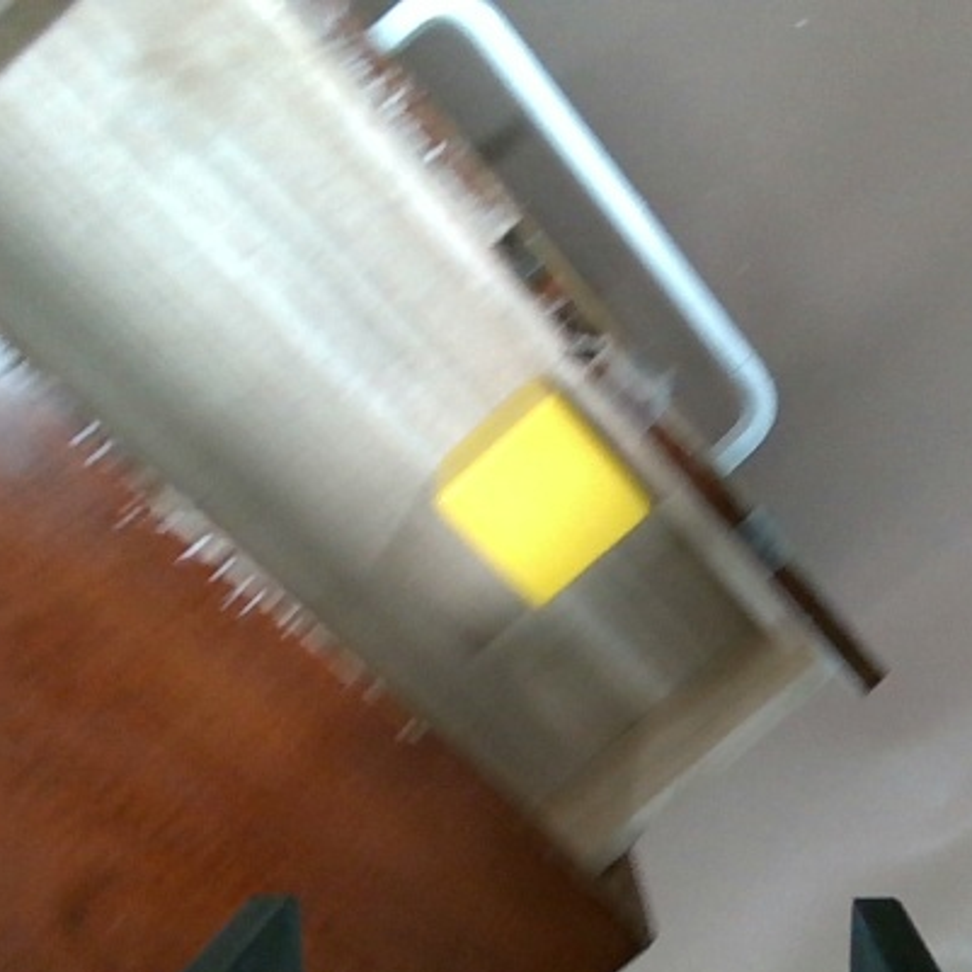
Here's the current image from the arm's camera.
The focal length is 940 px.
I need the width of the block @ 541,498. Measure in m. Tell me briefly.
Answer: To fit around the block @ 541,498, the fingers should spread 0.055m.
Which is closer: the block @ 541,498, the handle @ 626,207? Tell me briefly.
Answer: Of the block @ 541,498 and the handle @ 626,207, the shallower in depth is the block.
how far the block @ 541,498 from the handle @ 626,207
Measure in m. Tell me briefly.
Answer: As the crow flies, the block @ 541,498 to the handle @ 626,207 is 0.192m.
